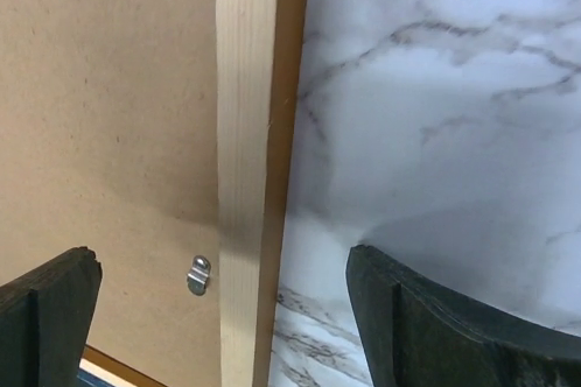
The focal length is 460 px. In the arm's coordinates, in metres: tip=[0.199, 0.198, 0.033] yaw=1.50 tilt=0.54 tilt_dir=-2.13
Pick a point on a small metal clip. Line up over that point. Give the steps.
Small metal clip: pixel (197, 279)
Where the gripper would land: (228, 250)
Gap right in the image ≈ -0.021 m
Gap up in the image ≈ -0.034 m
Image right, in the arm's axes = (cos(yaw), sin(yaw)) = (cos(1.50), sin(1.50)) = (0.071, 0.997)
Image up, in the arm's axes = (-sin(yaw), cos(yaw)) = (-0.997, 0.071)
Move = gap right × image right + gap up × image up = -0.021 × (0.071, 0.997) + (-0.034) × (-0.997, 0.071) = (0.032, -0.023) m
Goal = tip + move = (0.199, 0.198) + (0.032, -0.023) = (0.231, 0.175) m
Length of the move = √(0.032² + (-0.023)²) = 0.039 m
Lined up before the move (within 0.02 m)? 0.039 ≥ 0.02, so no
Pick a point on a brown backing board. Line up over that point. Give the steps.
Brown backing board: pixel (42, 89)
Where the gripper would land: (228, 250)
Gap right in the image ≈ -0.085 m
Gap up in the image ≈ 0.037 m
Image right, in the arm's axes = (cos(yaw), sin(yaw)) = (cos(1.50), sin(1.50)) = (0.071, 0.997)
Image up, in the arm's axes = (-sin(yaw), cos(yaw)) = (-0.997, 0.071)
Move = gap right × image right + gap up × image up = -0.085 × (0.071, 0.997) + 0.037 × (-0.997, 0.071) = (-0.043, -0.082) m
Goal = tip + move = (0.199, 0.198) + (-0.043, -0.082) = (0.156, 0.116) m
Length of the move = √((-0.043)² + (-0.082)²) = 0.093 m
Lined up before the move (within 0.02 m)? 0.093 ≥ 0.02, so no
